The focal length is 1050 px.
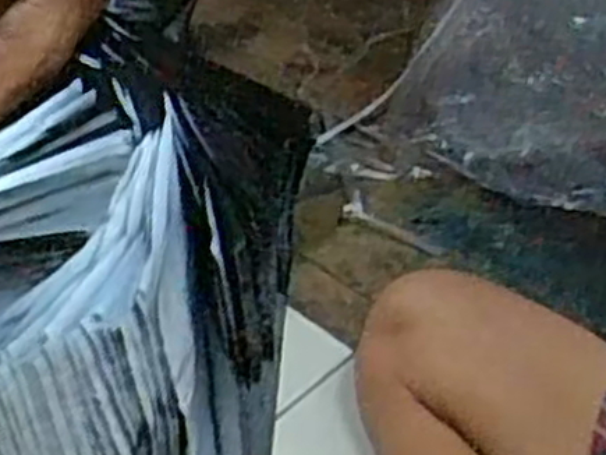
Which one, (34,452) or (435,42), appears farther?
(435,42)

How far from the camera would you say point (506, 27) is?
1.003 meters

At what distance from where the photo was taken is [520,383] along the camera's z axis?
0.656 meters

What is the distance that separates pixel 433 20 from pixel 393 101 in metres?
0.099

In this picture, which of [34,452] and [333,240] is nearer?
[34,452]

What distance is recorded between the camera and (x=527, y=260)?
3.017 ft

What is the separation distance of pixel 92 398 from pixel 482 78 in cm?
81.0

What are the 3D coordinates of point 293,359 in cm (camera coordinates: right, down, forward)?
(-0.7, 10.1, 81.4)

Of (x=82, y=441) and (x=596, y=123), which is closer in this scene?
(x=82, y=441)

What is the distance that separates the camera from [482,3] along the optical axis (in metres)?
1.027

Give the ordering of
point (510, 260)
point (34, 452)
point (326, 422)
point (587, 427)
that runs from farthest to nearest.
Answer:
point (510, 260) → point (326, 422) → point (587, 427) → point (34, 452)

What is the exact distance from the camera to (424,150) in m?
0.985

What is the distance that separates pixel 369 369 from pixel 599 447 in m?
0.165

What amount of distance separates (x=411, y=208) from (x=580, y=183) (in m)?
0.158

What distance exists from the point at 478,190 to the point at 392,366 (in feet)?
1.071

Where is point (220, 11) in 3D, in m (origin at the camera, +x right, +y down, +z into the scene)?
(-0.093, -0.244, 1.183)

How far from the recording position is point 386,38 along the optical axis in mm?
1159

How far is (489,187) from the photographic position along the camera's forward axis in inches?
38.35

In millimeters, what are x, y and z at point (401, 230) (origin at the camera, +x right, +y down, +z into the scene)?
(88, 3, 933)

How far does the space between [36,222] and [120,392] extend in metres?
0.040

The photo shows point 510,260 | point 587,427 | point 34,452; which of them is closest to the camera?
point 34,452

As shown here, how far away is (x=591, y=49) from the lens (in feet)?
3.222

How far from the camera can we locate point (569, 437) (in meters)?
0.636
